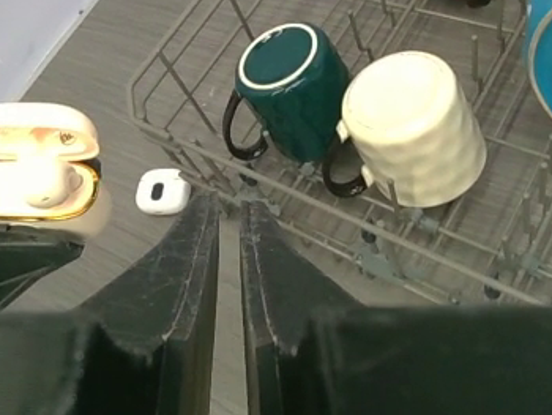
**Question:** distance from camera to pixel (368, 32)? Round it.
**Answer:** About 24 inches

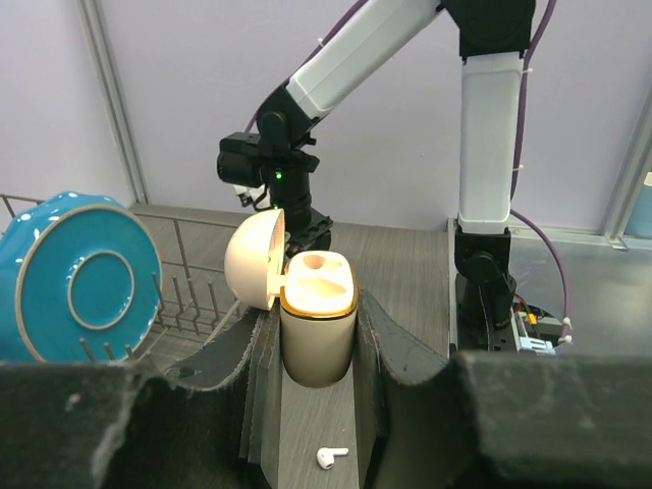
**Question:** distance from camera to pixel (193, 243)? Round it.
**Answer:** About 30 inches

